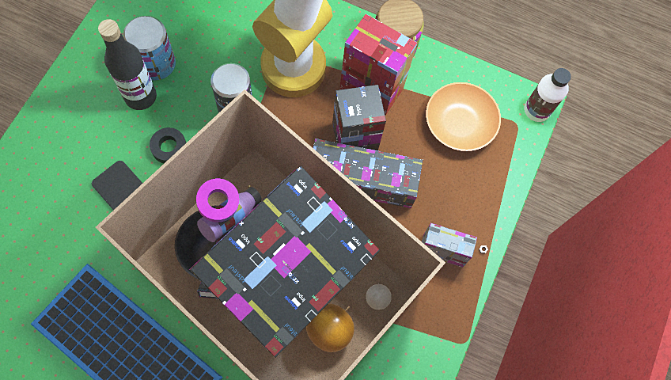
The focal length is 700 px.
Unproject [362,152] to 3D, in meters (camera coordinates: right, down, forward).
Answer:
(0.046, -0.065, 1.213)

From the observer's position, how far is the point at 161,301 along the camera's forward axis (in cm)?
117.8

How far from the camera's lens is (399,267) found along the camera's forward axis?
1.166 metres

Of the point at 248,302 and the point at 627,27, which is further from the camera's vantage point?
the point at 627,27

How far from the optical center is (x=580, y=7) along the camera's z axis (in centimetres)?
225.3

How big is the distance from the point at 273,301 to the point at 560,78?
24.85 inches

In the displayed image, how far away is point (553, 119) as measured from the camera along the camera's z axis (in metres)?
1.325

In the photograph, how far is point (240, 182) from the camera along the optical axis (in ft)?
4.103

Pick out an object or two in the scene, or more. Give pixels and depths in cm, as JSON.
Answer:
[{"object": "bowl", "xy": [463, 116], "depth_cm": 131.4}, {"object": "box", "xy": [377, 59], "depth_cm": 116.0}, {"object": "keyboard", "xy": [115, 335], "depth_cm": 114.2}, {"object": "ball", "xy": [378, 297], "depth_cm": 115.2}]

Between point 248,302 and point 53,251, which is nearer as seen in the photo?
point 248,302

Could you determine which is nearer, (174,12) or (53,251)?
(53,251)

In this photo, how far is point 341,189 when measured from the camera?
1077 millimetres

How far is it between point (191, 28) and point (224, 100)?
0.805 feet

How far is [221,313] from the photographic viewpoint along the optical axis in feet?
3.849

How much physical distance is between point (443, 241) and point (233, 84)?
0.440 meters

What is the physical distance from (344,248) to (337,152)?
0.259m

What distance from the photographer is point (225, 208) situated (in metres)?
1.085

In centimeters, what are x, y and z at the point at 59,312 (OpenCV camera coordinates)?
(-45.3, 20.1, 114.7)
